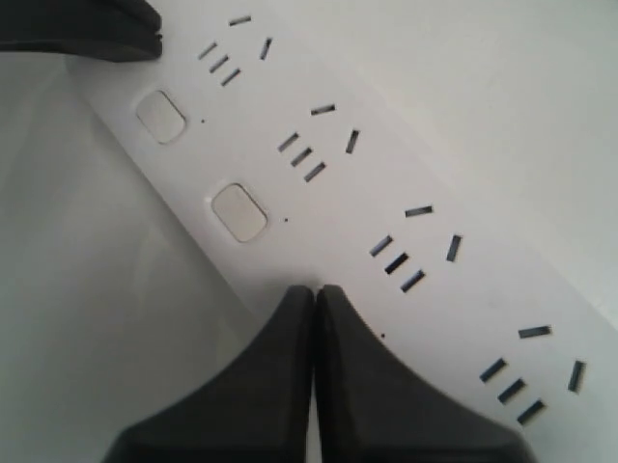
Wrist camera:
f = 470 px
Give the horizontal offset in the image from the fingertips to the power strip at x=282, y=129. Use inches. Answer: 0.4 left
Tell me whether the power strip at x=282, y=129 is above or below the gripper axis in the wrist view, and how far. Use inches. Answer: 1.8 up
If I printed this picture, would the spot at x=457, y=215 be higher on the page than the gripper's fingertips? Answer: yes
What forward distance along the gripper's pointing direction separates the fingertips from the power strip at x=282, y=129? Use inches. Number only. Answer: 1.6
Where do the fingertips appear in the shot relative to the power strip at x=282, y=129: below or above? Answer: below
